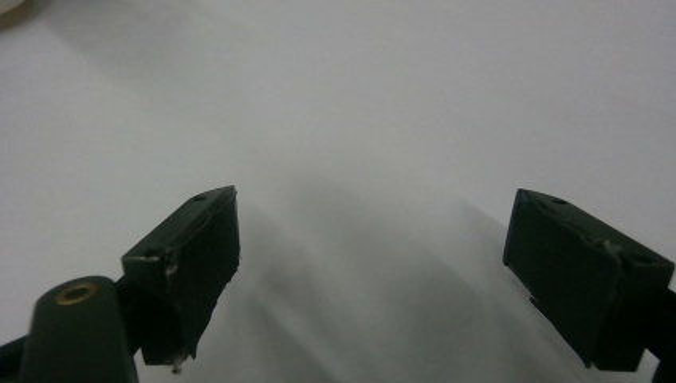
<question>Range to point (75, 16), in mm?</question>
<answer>~202 millimetres</answer>
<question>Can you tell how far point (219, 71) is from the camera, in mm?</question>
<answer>~183 millimetres</answer>
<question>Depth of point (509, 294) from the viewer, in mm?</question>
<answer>~123 millimetres</answer>
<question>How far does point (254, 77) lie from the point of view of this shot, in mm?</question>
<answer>~181 millimetres</answer>
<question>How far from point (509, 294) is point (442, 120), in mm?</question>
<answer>~85 millimetres</answer>
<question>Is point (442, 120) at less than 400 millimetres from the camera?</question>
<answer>Yep</answer>
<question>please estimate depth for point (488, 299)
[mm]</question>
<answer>~122 millimetres</answer>
